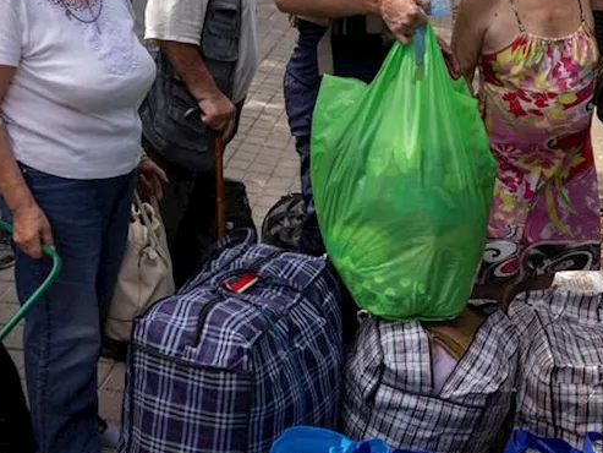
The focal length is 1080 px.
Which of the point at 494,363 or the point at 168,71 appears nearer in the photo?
the point at 494,363

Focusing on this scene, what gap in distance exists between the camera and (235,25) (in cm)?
340

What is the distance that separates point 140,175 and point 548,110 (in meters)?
1.20

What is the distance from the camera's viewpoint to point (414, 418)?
2790 millimetres

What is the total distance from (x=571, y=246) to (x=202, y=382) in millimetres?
1396

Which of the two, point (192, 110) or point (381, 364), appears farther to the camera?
point (192, 110)

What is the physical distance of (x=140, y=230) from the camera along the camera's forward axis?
3.17 metres

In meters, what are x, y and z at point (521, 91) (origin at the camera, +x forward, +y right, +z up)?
(3.03, 0.62, 0.38)

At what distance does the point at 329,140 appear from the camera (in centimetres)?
286

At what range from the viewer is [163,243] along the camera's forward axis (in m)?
3.28

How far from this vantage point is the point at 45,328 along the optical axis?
9.23 feet

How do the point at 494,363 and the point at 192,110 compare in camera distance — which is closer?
the point at 494,363

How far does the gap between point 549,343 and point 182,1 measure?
147 centimetres

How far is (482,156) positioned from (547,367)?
24.6 inches

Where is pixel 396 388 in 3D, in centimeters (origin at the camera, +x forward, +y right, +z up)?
(280, 25, -41)

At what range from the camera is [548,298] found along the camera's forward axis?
332 centimetres

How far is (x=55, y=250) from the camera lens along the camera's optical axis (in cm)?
262

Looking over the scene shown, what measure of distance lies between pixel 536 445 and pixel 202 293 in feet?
2.90

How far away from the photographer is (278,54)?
31.8 feet

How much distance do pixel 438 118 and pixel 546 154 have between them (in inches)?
23.1

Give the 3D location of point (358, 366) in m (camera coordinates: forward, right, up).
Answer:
(2.86, 0.15, -0.37)
